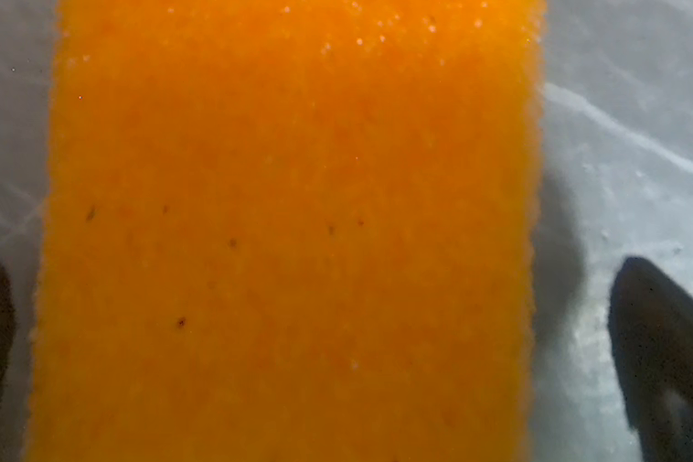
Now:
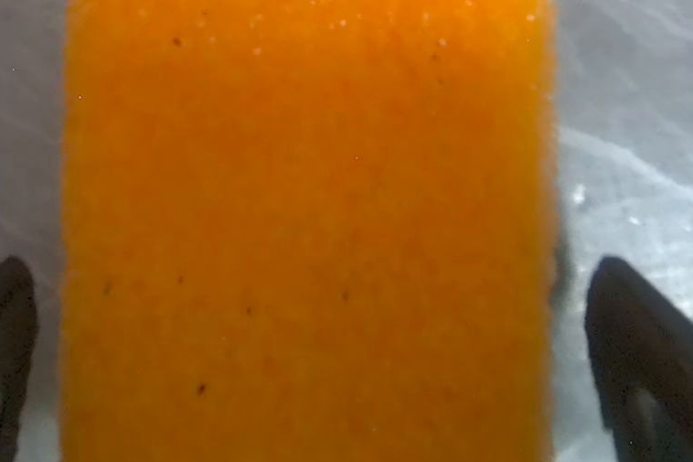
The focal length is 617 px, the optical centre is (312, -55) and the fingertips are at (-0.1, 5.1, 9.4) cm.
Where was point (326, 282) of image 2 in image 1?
[313, 215]
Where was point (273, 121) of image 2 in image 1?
[267, 52]
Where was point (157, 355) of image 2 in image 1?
[138, 285]
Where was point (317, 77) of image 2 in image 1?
[312, 10]
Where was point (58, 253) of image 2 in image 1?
[32, 182]
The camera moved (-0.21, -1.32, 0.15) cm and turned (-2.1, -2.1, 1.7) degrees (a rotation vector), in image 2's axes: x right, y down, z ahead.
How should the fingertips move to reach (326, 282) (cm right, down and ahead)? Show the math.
Match in image 1: (313, 215)
Lens distortion: small
With the camera's turn undone = (313, 215) rotated by (2.1, 2.1, -1.7) degrees = (343, 188)
Shift in y = 188 - 282 = -94 px
Pixels from centre = 188 - (-55) = 243 px
Depth = (focal length * move down - pixels from centre * move ahead) / shift = (617 * (-1.32) - 243 * 0.15) / (-94) = (-814.44 - 36.45) / (-94) = -850.89 / (-94) = 9.1 cm
Right of the camera: about 0.2 cm
Down from the camera: about 4.6 cm
From the fingertips = (right, down, depth) - fingertips = (0.2, 4.6, 9.1) - (-0.1, 5.1, 9.4) = (0.3, -0.5, -0.3) cm
If I closed now, would that point be between the fingertips? yes
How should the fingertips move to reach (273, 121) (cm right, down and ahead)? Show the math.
Match in image 1: (267, 52)
Lens distortion: small
With the camera's turn undone = (267, 52) rotated by (2.1, 2.1, -1.7) degrees = (293, 30)
Shift in y = 30 - 121 = -91 px
Pixels from centre = 30 - (-55) = 85 px
Depth = (focal length * move down - pixels from centre * move ahead) / shift = (617 * (-1.32) - 85 * 0.15) / (-91) = (-814.44 - 12.75) / (-91) = -827.19 / (-91) = 9.1 cm
Right of the camera: about -0.6 cm
Down from the camera: about 2.4 cm
From the fingertips = (right, down, depth) - fingertips = (-0.6, 2.4, 9.1) - (-0.1, 5.1, 9.4) = (-0.5, -2.7, -0.3) cm
If I closed now, would that point be between the fingertips? no
